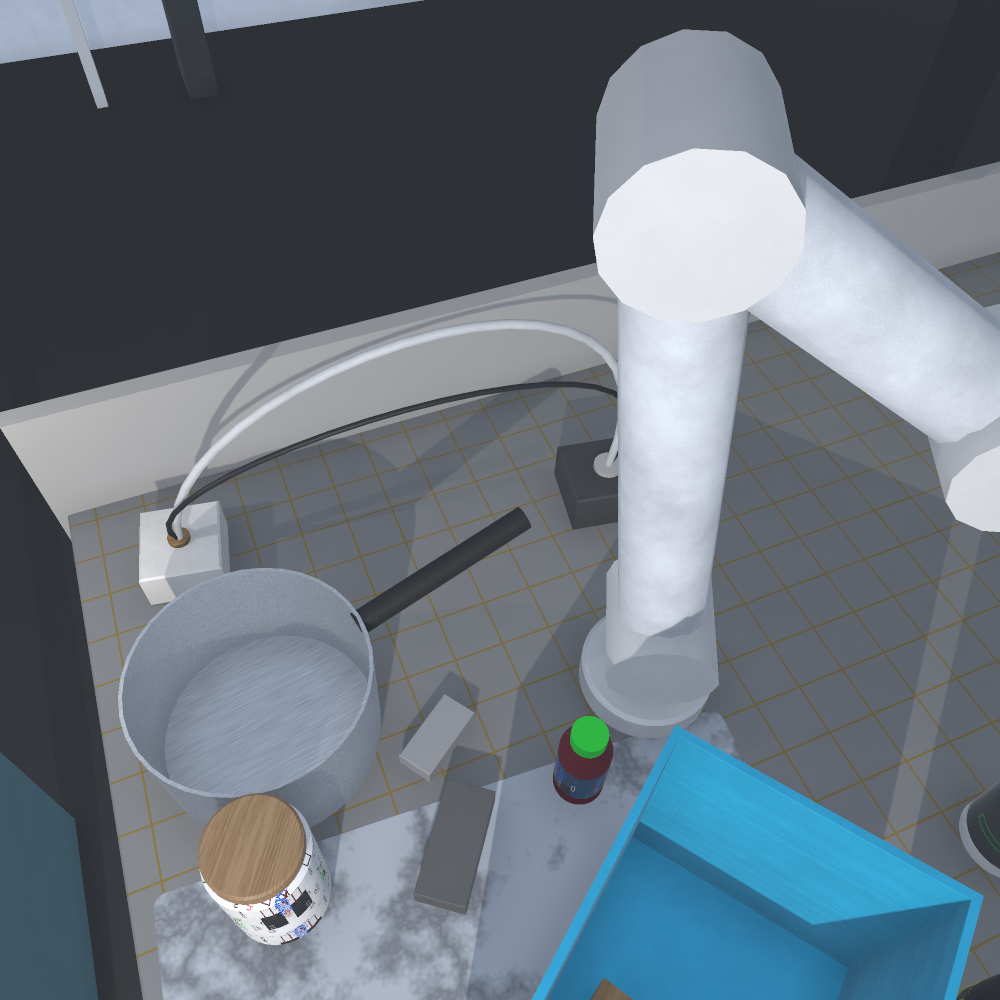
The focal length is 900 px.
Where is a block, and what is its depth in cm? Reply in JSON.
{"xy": [437, 737], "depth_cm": 79.0}
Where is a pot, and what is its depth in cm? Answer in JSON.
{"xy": [270, 683], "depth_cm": 83.3}
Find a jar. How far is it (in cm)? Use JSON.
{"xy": [265, 868], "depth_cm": 61.1}
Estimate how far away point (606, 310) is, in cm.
103.1
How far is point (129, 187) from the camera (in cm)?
257.8
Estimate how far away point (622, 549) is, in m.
0.657
